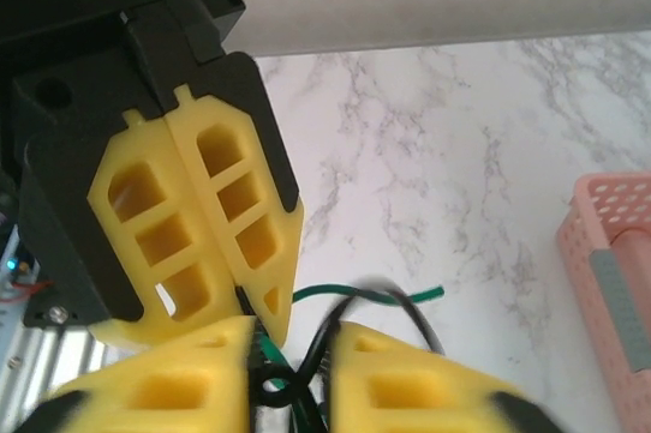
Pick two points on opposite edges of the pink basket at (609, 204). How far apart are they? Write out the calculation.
True span ≈ 17.1 cm
Edge pixels: (614, 174), (614, 408)
Apparent span = 408 - 174 = 234 px
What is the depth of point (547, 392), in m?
0.35
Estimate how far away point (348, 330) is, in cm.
8.3
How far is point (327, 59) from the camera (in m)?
0.61
